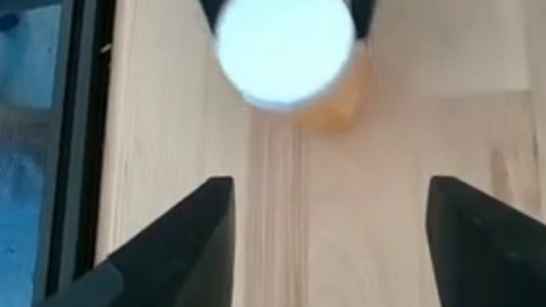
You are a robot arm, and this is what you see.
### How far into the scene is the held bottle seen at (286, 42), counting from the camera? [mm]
The camera is separated from the held bottle seen at (286, 42) by 199mm.

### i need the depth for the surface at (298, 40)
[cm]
In camera coordinates, the surface at (298, 40) has a depth of 19.8cm.

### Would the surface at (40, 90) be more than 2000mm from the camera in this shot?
No

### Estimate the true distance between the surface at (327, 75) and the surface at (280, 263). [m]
The distance of the surface at (327, 75) from the surface at (280, 263) is about 0.106m.

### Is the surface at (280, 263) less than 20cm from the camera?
No

